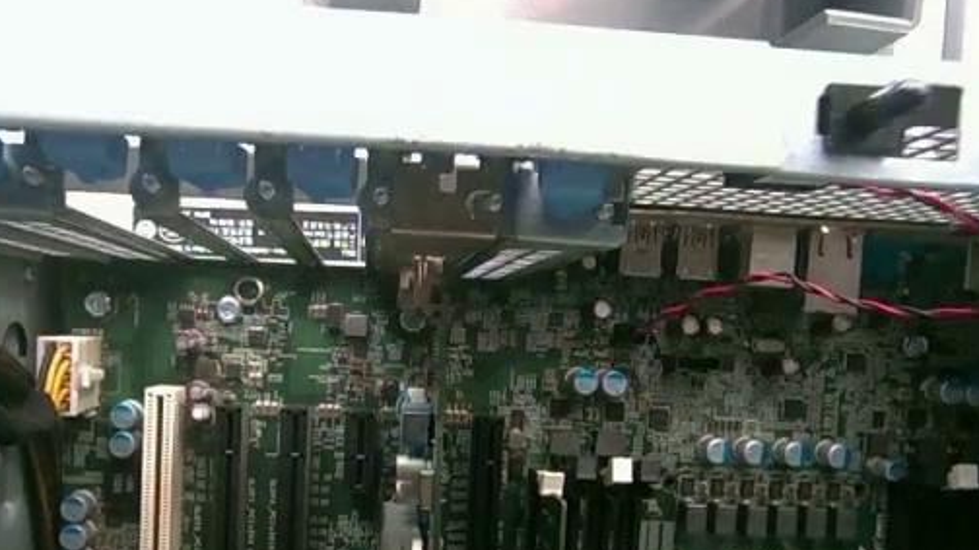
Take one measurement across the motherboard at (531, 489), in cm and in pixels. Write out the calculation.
True span ≈ 27.3 cm
Edges: (64, 479), (885, 498)
Apparent span = √((885 − 64)² + (498 − 479)²) = 821 px
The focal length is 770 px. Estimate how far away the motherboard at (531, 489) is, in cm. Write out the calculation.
Depth = focal length × true span / apparent span = 770 × 27.3 / 821 = 25.6 cm
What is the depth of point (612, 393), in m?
0.24
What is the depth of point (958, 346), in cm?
25.8
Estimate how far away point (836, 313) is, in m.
0.24
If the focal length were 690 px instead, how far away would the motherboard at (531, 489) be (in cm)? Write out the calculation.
Depth = focal length × true span / apparent span = 690 × 27.3 / 821 = 22.9 cm
